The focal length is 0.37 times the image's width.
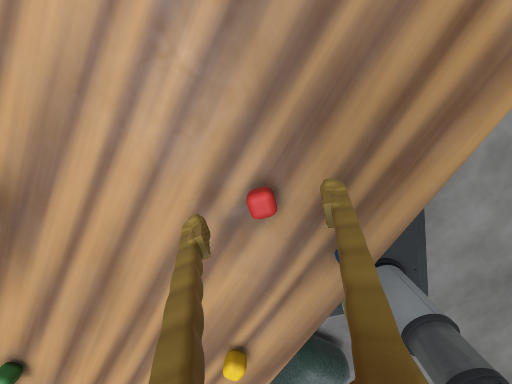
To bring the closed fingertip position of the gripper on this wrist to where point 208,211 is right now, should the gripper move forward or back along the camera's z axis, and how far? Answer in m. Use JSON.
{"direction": "forward", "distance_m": 0.034}

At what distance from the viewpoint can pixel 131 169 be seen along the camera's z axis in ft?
0.635

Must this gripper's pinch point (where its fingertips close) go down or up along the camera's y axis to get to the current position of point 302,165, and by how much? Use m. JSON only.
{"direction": "up", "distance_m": 0.040}

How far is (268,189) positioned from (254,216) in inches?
1.07

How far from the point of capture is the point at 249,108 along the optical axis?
0.579 ft

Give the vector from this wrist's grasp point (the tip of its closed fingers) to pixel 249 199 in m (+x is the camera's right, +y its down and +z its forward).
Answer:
(-0.012, -0.009, 0.005)

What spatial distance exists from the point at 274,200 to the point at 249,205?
0.022 meters

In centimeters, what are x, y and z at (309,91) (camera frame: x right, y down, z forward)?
(4.5, -8.5, 17.2)

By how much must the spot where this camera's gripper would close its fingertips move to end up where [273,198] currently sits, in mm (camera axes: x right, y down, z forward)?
(9, -9, 5)

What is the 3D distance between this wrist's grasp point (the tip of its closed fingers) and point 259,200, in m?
0.009

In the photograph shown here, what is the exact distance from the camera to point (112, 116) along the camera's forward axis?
179 millimetres

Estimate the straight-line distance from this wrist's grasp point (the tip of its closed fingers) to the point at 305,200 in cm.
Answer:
5.3

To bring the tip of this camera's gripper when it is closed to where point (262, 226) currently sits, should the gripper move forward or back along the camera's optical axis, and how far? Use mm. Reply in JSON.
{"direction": "forward", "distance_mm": 39}

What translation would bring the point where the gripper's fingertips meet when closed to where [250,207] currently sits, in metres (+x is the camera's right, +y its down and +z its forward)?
(-0.011, -0.002, 0.006)

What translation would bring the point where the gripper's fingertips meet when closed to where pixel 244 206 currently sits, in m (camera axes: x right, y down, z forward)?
(-0.017, -0.001, 0.032)

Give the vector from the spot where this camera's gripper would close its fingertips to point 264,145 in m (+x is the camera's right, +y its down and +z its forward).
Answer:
(0.002, -0.058, 0.013)

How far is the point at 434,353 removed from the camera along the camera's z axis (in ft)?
1.770

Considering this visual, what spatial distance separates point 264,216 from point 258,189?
2.5 cm

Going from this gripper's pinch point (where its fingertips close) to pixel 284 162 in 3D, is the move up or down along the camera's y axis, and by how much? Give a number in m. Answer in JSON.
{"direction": "up", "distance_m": 0.043}

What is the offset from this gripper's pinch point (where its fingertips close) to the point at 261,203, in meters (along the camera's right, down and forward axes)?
(-0.001, -0.005, 0.003)
